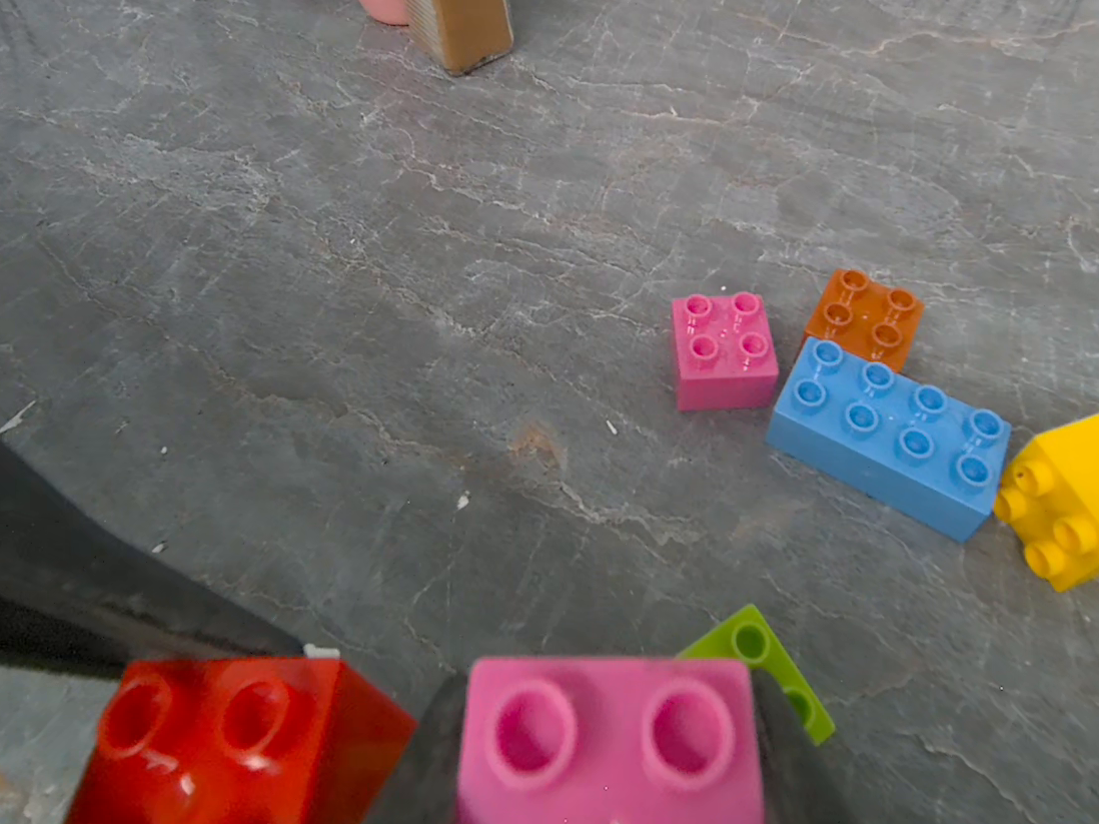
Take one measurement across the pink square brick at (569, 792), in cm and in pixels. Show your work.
Physical span ≈ 3.1 cm
Edge pixels: (458, 792), (762, 792)
Span in the image = 762 - 458 = 304 px
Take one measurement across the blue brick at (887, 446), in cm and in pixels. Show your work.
Physical span ≈ 3.5 cm
Edge pixels: (866, 494), (918, 382)
Span in the image = √((918 - 866)² + (494 - 382)²) = 123 px
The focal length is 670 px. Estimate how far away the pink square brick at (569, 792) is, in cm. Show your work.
Depth = focal length · physical span / span in the image = 670 · 3.1 / 304 = 6.8 cm
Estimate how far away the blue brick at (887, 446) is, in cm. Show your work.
Depth = focal length · physical span / span in the image = 670 · 3.5 / 123 = 19.1 cm
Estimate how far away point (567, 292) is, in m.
0.261
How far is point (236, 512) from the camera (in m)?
0.211
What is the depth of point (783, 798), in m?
0.071
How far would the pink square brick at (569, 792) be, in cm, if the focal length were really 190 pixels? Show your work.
Depth = focal length · physical span / span in the image = 190 · 3.1 / 304 = 1.9 cm
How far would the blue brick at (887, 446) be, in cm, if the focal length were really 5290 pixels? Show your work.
Depth = focal length · physical span / span in the image = 5290 · 3.5 / 123 = 150.5 cm
